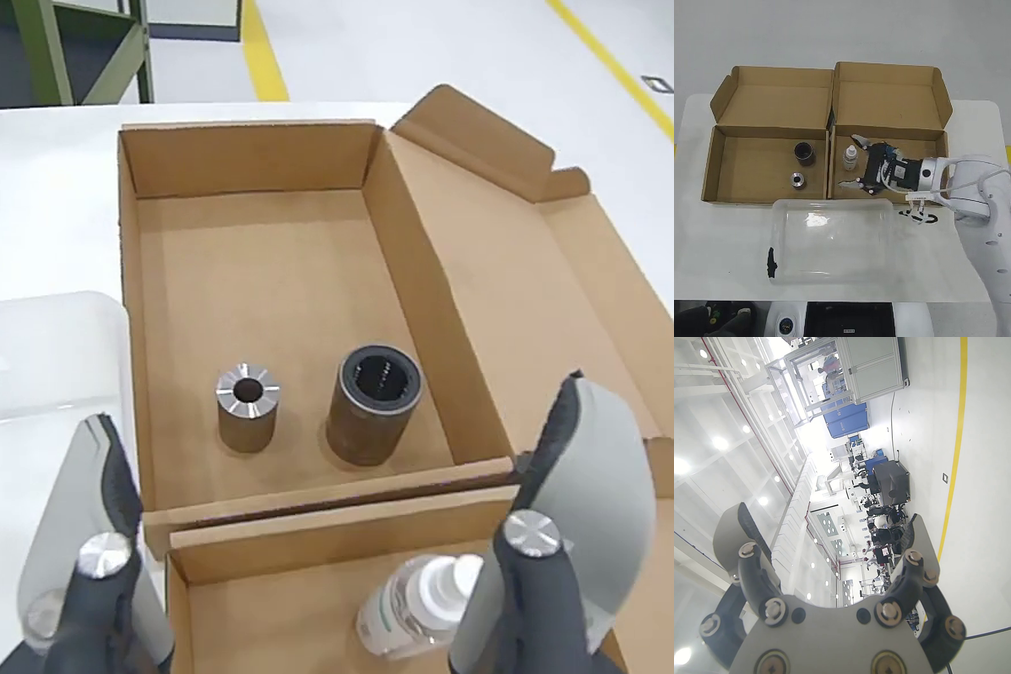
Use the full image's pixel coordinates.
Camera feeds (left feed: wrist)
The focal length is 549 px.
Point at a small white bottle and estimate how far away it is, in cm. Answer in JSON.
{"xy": [418, 600], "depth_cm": 22.5}
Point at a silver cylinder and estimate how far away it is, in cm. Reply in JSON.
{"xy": [249, 407], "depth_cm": 32.9}
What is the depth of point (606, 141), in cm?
177.0
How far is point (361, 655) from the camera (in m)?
0.315
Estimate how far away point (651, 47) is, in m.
2.261
